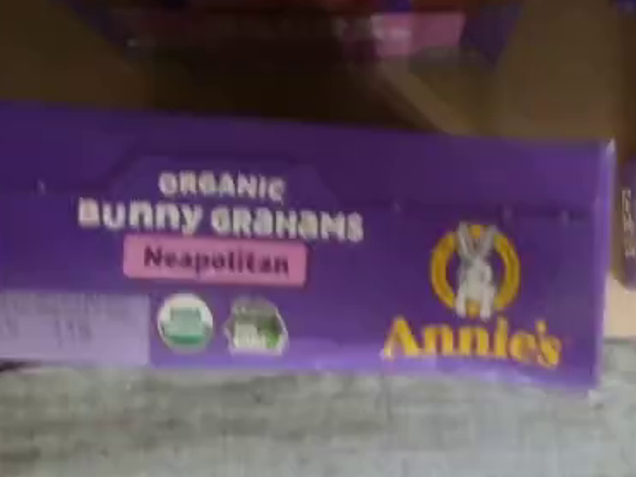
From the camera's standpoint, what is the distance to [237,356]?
0.597 ft

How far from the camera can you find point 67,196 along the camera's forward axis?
0.184 metres

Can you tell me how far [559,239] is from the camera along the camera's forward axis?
0.580ft

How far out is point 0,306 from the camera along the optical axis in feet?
0.609

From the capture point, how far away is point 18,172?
0.185 metres

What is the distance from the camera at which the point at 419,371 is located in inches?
7.08

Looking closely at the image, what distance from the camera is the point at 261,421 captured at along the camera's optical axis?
456 mm

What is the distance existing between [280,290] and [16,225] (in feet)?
0.154

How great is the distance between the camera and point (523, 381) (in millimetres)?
179

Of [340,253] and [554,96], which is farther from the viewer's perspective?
[554,96]

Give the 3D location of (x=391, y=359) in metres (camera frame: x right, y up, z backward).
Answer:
(0.013, -0.021, -0.179)

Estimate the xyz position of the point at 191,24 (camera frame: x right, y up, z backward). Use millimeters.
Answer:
(-38, 65, -317)

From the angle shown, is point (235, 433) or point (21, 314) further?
point (235, 433)

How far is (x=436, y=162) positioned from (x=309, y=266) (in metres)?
0.029

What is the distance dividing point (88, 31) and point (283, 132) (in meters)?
0.234

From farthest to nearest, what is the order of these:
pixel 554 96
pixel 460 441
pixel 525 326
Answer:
pixel 460 441
pixel 554 96
pixel 525 326

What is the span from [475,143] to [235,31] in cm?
16.0

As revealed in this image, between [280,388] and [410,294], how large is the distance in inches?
11.23

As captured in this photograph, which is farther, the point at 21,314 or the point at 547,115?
the point at 547,115

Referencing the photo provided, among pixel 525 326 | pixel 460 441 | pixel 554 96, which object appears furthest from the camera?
pixel 460 441

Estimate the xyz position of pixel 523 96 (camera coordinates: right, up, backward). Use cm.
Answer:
(7.6, 5.3, -37.8)

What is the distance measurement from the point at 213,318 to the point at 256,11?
0.460ft

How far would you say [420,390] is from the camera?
449mm
